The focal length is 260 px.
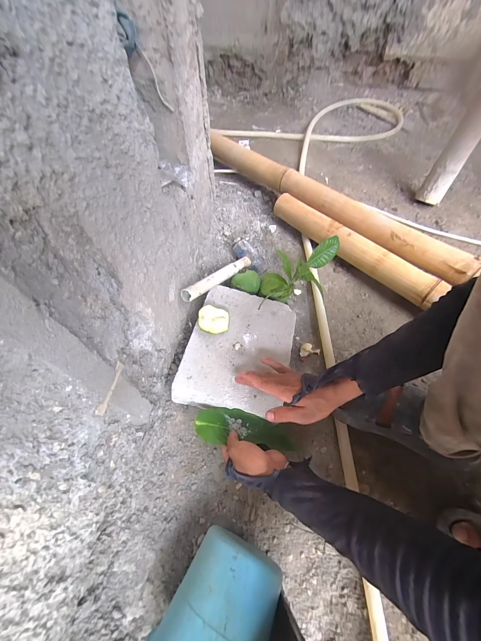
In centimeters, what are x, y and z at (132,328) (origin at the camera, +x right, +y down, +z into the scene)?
(-16.9, 1.2, 40.5)

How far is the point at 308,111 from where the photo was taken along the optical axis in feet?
4.046

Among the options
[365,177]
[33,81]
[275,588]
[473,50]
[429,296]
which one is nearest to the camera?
[33,81]

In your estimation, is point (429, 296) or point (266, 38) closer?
point (429, 296)

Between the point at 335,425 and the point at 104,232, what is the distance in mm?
499

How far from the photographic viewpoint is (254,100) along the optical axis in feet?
4.258

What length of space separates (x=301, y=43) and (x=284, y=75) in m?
0.123

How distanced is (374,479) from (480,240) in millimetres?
781

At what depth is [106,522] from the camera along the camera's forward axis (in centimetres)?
37.8

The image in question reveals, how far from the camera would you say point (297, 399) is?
1.266ft

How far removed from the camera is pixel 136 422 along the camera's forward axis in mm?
410

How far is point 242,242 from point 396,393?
0.479m

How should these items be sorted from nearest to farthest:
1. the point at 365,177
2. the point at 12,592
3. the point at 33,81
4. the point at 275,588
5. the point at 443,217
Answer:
the point at 33,81, the point at 12,592, the point at 275,588, the point at 443,217, the point at 365,177

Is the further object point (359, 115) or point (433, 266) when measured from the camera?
point (359, 115)

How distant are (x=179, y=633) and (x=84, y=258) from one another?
41.5 centimetres

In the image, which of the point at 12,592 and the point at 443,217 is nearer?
the point at 12,592

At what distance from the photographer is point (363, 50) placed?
46.74 inches

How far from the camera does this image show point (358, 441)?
1.602ft

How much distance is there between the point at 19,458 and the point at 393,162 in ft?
4.409

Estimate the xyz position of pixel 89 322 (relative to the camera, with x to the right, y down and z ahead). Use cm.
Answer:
(-16.3, 0.2, 27.9)

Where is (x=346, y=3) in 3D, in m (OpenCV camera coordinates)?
(0.435, -1.305, 1.066)

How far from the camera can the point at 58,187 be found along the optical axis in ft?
0.710

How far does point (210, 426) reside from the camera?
0.437 m
